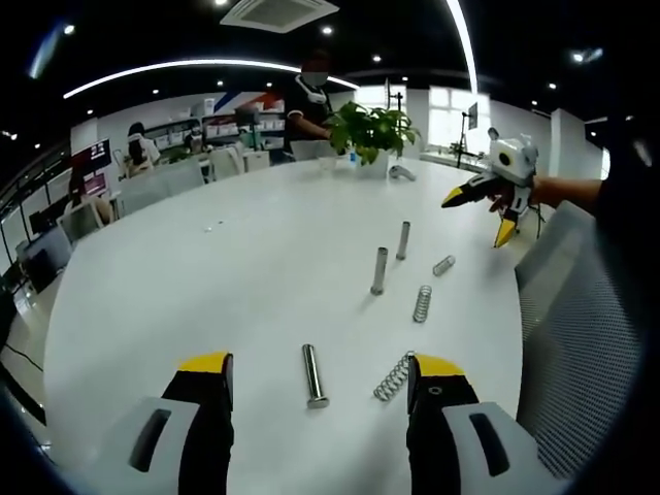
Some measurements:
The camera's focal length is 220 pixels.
hey which is further back, the spot at column 244, row 99 or the spot at column 347, row 213
Answer: spot at column 244, row 99
camera to the spot at column 273, row 307 distance pls
Report lengths in meters. A rough figure will do.
Answer: 0.23
Straight-line distance, the spot at column 273, row 307 to the spot at column 347, row 213 (meters)? A rough figure will do.
Answer: 0.30
Report the depth value at the spot at column 451, row 145. Report lengths in meters. A rough figure will do.
Answer: 3.12
which one closer to camera, the spot at column 154, row 339 or the spot at column 423, row 392?
Answer: spot at column 423, row 392
Can you measure the spot at column 154, row 339 to the spot at column 423, row 392 (meters)? A rough figure will do.
Answer: 0.26
The spot at column 451, row 145 and the spot at column 244, row 99: distance (meters)? A rough figure will do.
Answer: 4.63
Range to the spot at column 472, row 341 (meters)? A rough figure will do.
Answer: 0.18
